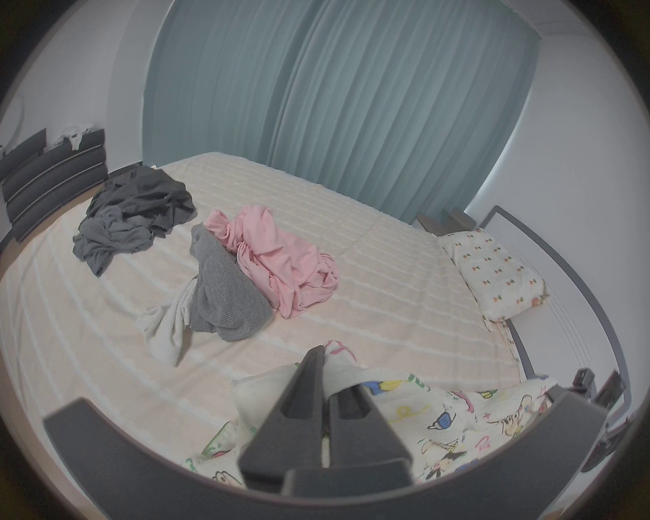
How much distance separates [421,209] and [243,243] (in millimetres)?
1562

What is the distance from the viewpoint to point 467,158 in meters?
1.034

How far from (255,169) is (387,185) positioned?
3.183ft

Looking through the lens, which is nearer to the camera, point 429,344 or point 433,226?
point 429,344

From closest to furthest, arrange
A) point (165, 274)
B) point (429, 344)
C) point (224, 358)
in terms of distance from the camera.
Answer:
point (224, 358) → point (165, 274) → point (429, 344)

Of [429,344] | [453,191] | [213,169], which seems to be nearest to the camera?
[429,344]

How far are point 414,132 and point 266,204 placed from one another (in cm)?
118.1

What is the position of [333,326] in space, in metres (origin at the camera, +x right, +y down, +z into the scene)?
(0.022, 0.139, 0.350)

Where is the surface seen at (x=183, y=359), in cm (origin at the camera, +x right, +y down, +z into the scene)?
(-21.6, 15.3, 20.2)

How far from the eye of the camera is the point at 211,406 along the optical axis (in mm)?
173

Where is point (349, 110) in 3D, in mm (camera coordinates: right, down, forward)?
(185, -1049, 996)

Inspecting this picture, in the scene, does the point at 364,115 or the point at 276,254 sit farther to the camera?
the point at 364,115

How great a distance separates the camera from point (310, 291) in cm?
36.6

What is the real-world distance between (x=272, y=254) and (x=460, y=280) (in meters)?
0.904

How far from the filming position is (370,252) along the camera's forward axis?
24.87 inches

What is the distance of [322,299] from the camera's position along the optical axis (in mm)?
387

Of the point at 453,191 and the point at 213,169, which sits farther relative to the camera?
the point at 453,191

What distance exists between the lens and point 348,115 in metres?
1.017

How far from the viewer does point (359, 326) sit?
371 millimetres

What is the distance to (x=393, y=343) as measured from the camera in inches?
14.24

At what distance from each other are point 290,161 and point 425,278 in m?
1.244

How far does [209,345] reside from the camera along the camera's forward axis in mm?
236

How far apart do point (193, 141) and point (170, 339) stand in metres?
1.881
